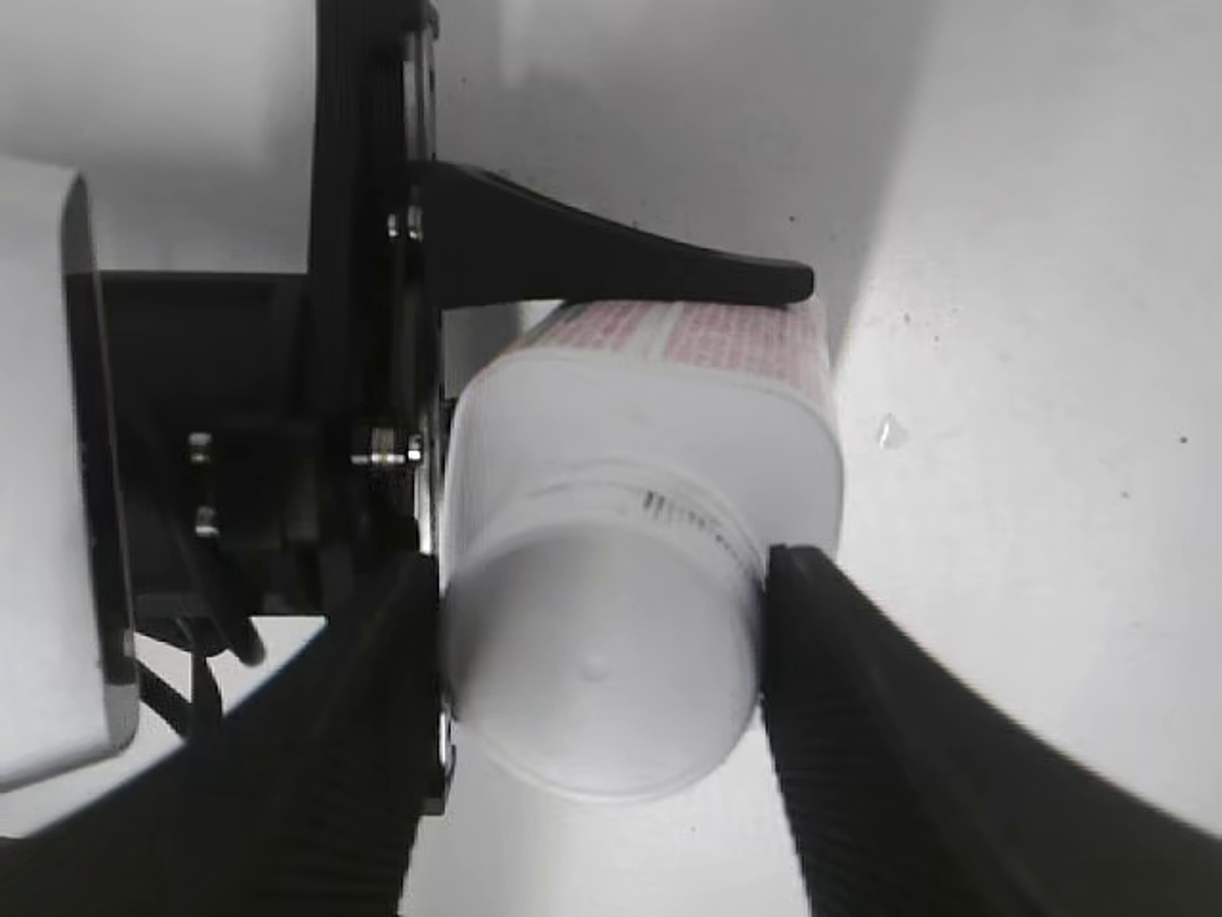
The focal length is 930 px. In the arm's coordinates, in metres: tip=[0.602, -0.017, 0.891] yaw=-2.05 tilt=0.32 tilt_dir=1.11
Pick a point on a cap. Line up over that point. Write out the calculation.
Cap: at (596, 660)
Spot straight below the gripper: (606, 619)
Error right in the picture ≈ 0.004 m
Error up in the picture ≈ 0.004 m
Picture right, in the arm's axes = (cos(yaw), sin(yaw)) = (cos(-2.05), sin(-2.05)) = (-0.461, -0.887)
Picture up, in the arm's axes = (-sin(yaw), cos(yaw)) = (0.887, -0.461)
Move = error right · picture right + error up · picture up = 0.004 · (-0.461, -0.887) + 0.004 · (0.887, -0.461) = (0.002, -0.005) m
Target = tip + move = (0.602, -0.017) + (0.002, -0.005) = (0.604, -0.022) m
Distance to move = √(0.002² + (-0.005)²) = 0.005 m
Lined up before the move (within 0.02 m)? 0.005 < 0.02, so yes
